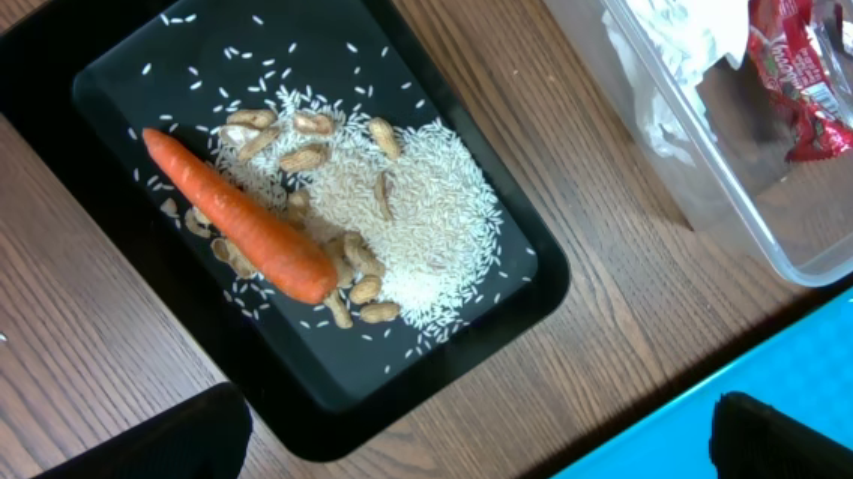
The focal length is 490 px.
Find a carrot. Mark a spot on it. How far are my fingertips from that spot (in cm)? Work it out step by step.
Where the fingertips would meet: pixel (478, 411), depth: about 9.5 cm
Carrot: pixel (292, 262), depth: about 26.2 cm
Ahead = object depth - fingertip depth = 26.2 - 9.5 = 16.7 cm
Right of the fingertips: about -10.2 cm
Down from the fingertips: about -2.1 cm
Distance = sqrt(ahead^2 + right^2 + down^2) = sqrt(16.7^2 + (-10.2)^2 + (-2.1)^2) = 19.7 cm
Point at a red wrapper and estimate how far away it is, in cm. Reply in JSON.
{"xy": [819, 111], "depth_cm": 24.4}
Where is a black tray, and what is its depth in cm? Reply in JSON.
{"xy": [95, 21], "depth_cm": 25.4}
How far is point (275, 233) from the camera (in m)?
0.27
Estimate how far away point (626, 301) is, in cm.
31.4
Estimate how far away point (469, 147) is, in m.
0.29
